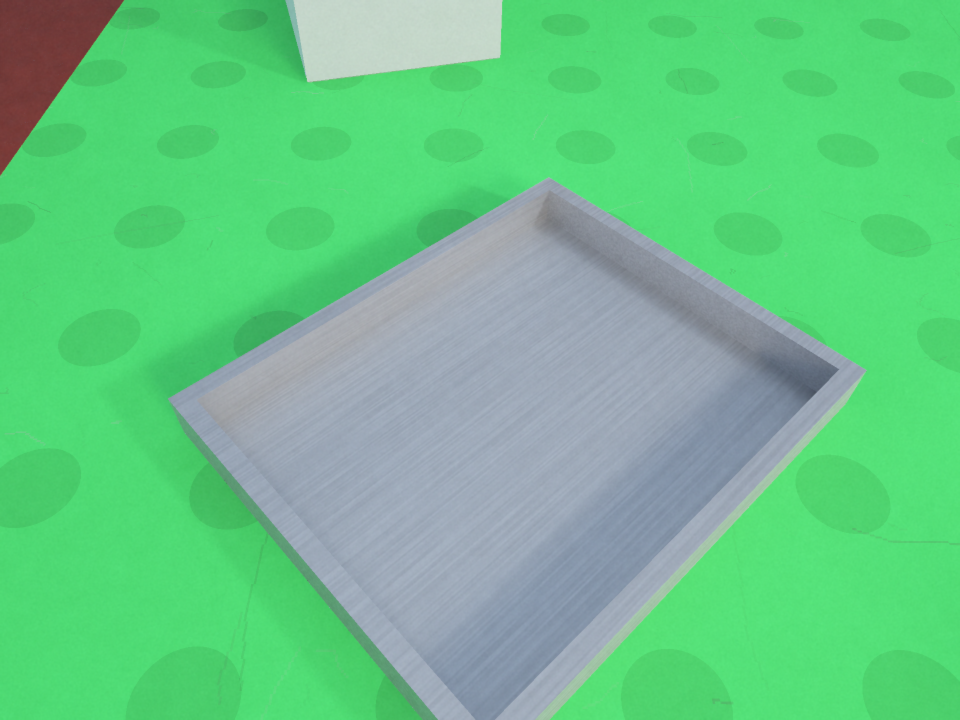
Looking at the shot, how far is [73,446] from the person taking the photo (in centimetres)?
19.5

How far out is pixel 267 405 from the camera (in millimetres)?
201

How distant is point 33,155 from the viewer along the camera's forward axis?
280 millimetres

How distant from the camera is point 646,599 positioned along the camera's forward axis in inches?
6.12

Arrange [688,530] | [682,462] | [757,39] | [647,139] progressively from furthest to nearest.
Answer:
[757,39]
[647,139]
[682,462]
[688,530]

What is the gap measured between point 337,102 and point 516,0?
125 millimetres

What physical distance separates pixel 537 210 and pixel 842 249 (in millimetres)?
104

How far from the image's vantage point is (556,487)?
186 mm

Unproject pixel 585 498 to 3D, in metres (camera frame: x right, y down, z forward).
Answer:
(0.026, 0.034, 0.184)

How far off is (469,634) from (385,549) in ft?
0.092

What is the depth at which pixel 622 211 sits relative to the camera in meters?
0.264

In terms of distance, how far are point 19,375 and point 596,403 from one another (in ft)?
0.531

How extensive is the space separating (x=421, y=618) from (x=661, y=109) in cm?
23.3

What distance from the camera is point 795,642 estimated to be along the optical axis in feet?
0.541

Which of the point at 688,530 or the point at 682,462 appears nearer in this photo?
the point at 688,530

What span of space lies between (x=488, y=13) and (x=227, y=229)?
15.0cm

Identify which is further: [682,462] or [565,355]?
[565,355]

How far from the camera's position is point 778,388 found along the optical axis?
0.208 m

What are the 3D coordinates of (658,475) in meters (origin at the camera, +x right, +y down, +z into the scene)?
(0.045, 0.029, 0.189)

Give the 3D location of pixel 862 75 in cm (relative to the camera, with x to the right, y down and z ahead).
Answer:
(16.8, -12.5, 32.9)

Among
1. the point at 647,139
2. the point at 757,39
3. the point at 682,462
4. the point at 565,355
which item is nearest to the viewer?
the point at 682,462

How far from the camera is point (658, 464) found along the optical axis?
0.627 feet

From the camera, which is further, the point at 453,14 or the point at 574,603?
the point at 453,14
